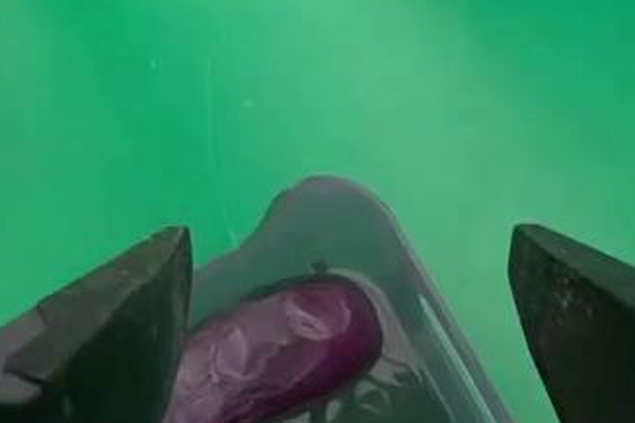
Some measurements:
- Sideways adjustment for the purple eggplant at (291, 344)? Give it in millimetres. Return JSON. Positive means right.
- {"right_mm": -16}
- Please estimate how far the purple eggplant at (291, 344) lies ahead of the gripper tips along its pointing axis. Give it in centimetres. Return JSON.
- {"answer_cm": 9.1}
